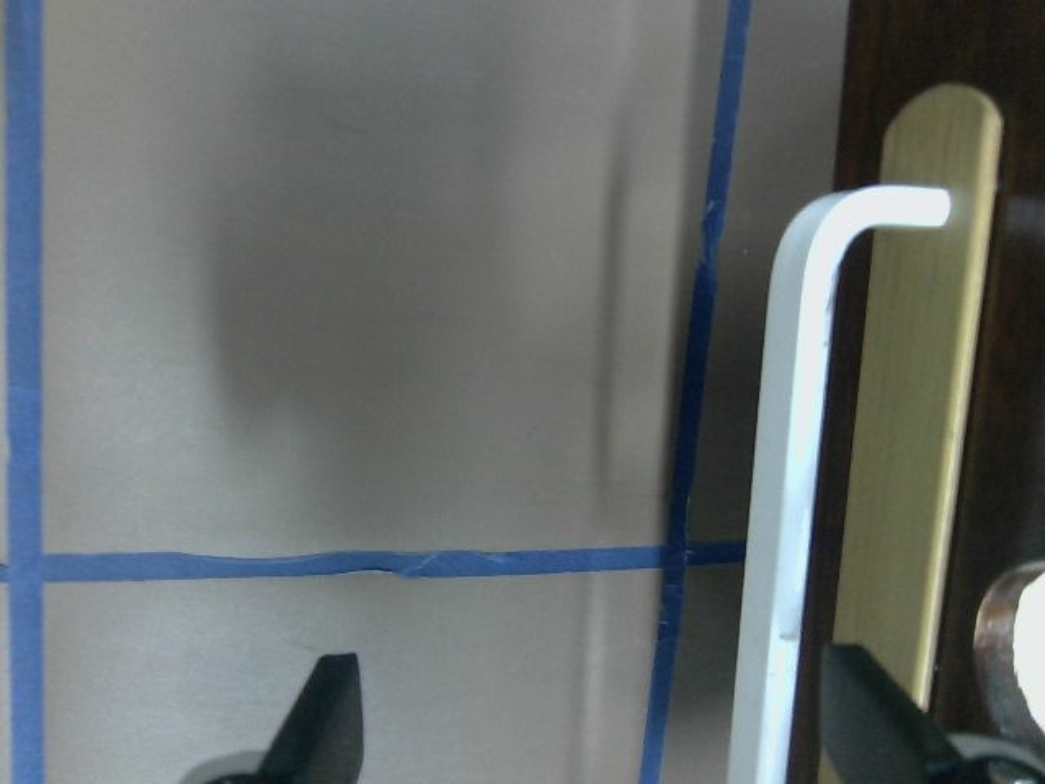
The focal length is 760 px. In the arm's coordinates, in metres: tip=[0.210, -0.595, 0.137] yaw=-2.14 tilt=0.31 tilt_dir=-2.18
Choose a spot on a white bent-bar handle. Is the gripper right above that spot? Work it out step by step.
White bent-bar handle: pixel (792, 490)
Going straight down, the gripper lands at: (450, 501)
Gap right in the picture: about 0.052 m
Gap up in the picture: about 0.032 m
Picture right, in the arm's axes = (cos(yaw), sin(yaw)) = (cos(-2.14), sin(-2.14)) = (-0.539, -0.842)
Picture up, in the arm's axes = (-sin(yaw), cos(yaw)) = (0.842, -0.539)
Move = gap right * picture right + gap up * picture up = 0.052 * (-0.539, -0.842) + 0.032 * (0.842, -0.539) = (-0.001, -0.061) m
Goal = tip + move = (0.210, -0.595) + (-0.001, -0.061) = (0.209, -0.656) m
Distance to move = sqrt((-0.001)^2 + (-0.061)^2) = 0.061 m
Lined up (within 0.02 m)? 0.061 >= 0.02, so no
